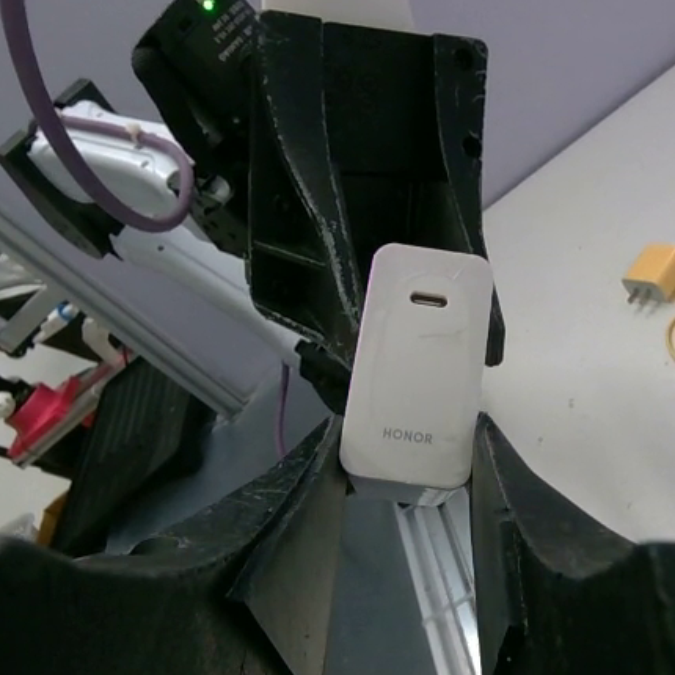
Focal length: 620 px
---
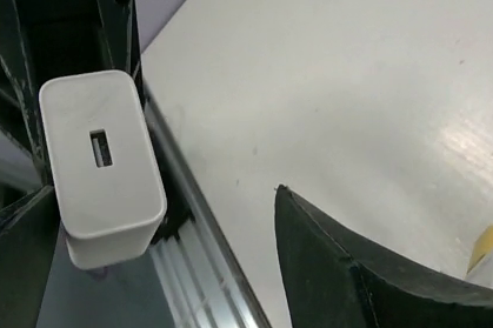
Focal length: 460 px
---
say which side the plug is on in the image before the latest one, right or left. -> right
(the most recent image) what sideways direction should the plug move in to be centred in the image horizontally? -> right
